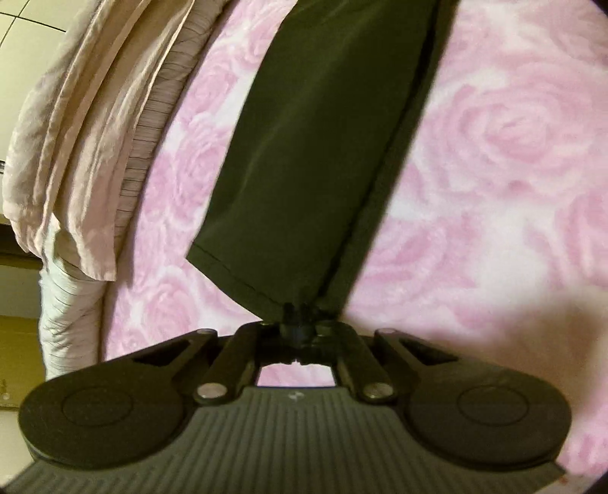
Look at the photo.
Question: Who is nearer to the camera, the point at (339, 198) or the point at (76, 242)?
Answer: The point at (339, 198).

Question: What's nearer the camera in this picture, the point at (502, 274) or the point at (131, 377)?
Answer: The point at (131, 377).

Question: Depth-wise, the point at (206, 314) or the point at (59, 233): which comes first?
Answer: The point at (206, 314).

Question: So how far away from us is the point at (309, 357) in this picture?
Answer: Around 105 mm.

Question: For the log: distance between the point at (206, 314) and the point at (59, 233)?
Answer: Around 333 mm.

